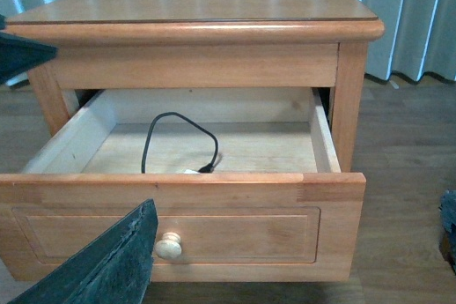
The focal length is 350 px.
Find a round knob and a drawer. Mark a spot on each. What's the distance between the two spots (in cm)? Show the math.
Round knob: at (168, 248), depth ≈ 32.7 cm
Drawer: at (274, 215), depth ≈ 32.8 cm
Offset across the image ≈ 10.3 cm
Depth offset = 32.8 - 32.7 = 0.1 cm
Straight-line distance = √(offset across the image² + depth offset²) = √(10.3² + 0.1²) = 10.3 cm
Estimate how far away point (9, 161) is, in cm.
100.9
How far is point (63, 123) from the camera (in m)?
0.501
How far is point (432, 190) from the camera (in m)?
0.872
